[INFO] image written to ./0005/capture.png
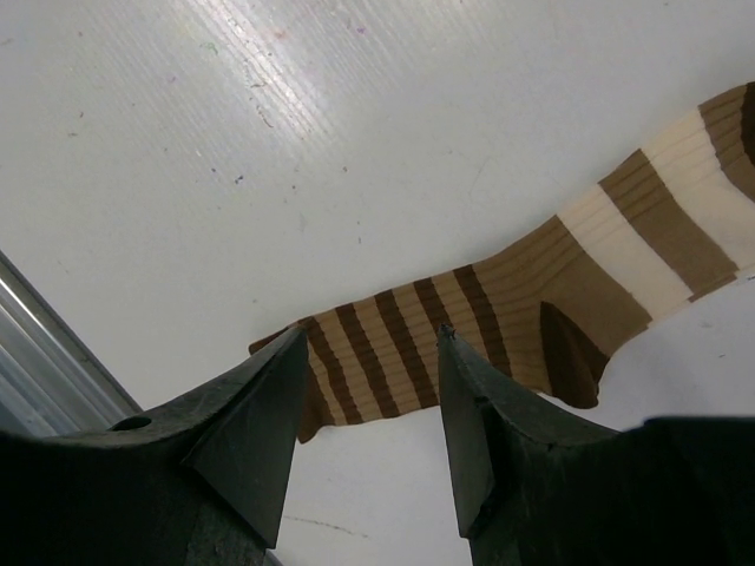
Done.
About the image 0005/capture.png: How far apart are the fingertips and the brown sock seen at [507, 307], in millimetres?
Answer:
The gap is 121 millimeters.
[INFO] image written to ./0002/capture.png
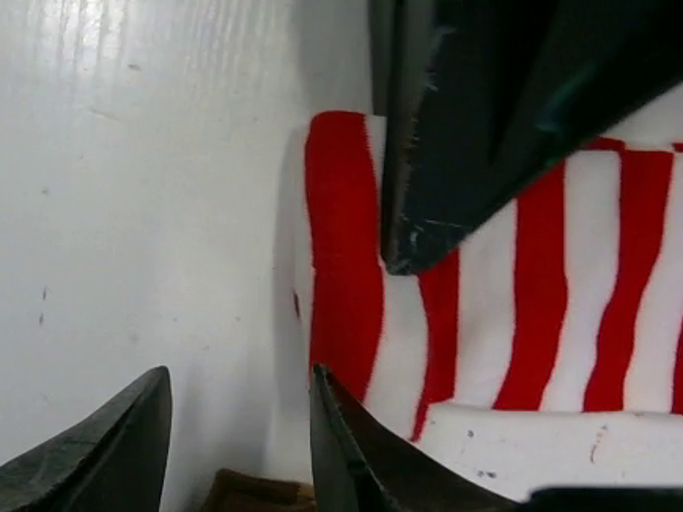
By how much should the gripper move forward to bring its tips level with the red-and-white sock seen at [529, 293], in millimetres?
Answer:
Close to 36 millimeters.
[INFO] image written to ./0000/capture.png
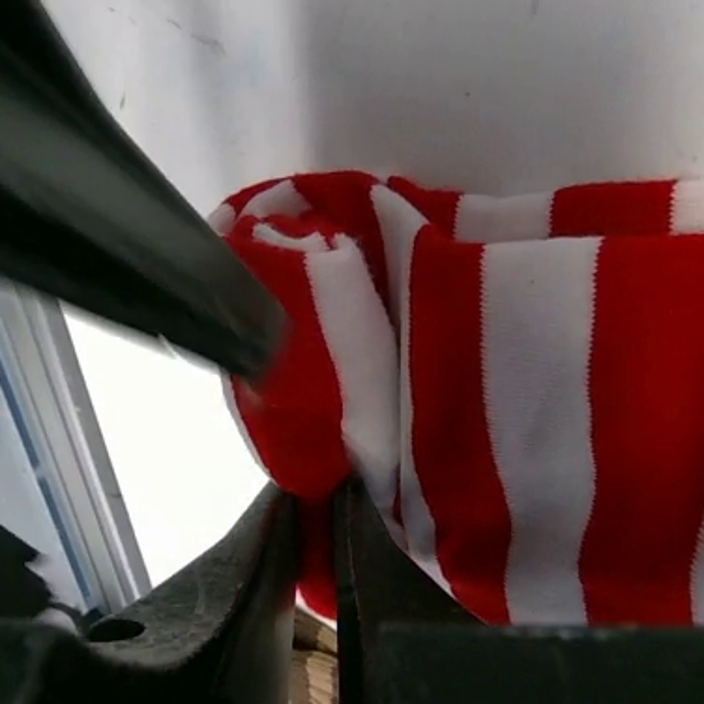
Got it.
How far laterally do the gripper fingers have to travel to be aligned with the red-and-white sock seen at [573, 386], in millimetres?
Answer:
37 millimeters to the right, more or less.
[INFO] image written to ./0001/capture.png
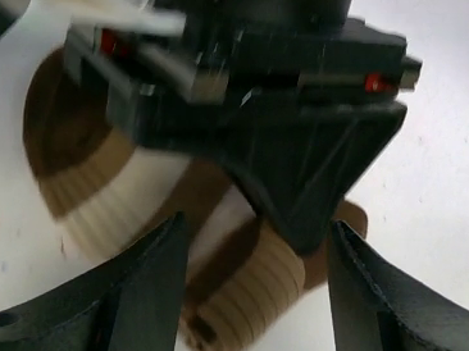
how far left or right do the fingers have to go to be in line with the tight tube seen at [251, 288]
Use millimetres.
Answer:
Estimate: 4 millimeters to the left.
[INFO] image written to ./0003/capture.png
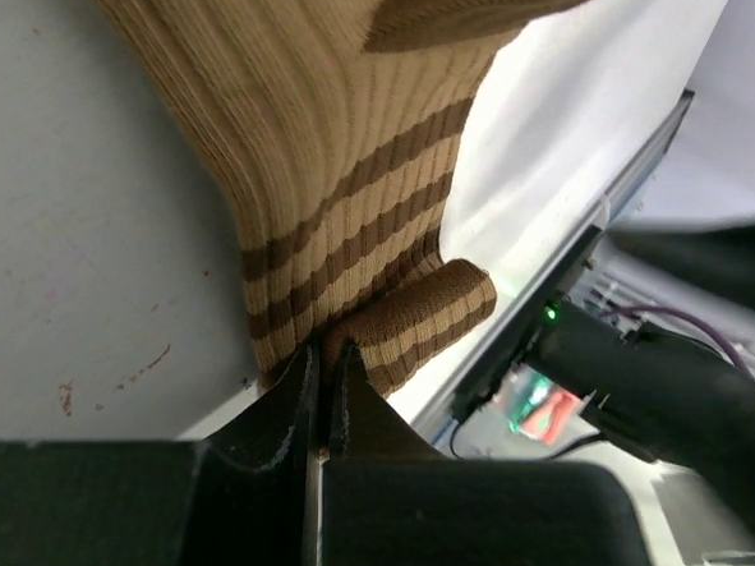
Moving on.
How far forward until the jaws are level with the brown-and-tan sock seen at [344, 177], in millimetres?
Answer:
Close to 7 millimeters.
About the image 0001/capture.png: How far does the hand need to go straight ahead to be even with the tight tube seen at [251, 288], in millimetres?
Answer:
Around 8 millimeters to go.
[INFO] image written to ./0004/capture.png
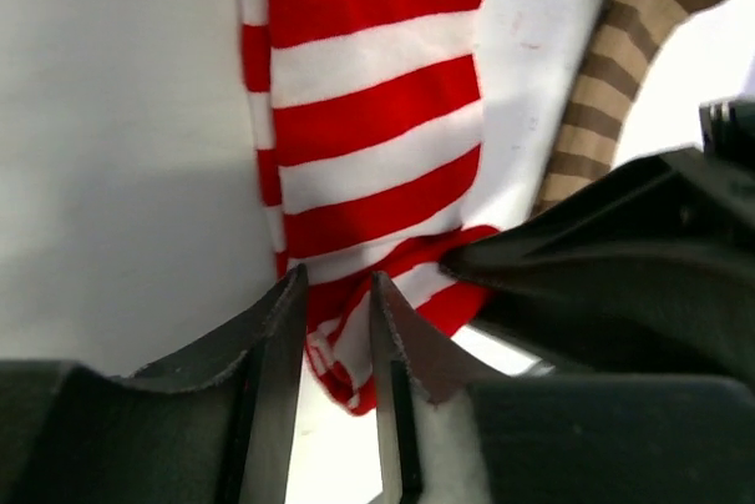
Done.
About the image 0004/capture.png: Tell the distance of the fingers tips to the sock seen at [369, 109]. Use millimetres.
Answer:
Roughly 52 millimeters.
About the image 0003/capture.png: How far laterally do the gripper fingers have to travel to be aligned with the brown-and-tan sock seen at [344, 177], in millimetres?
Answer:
Probably 4 millimeters to the right.
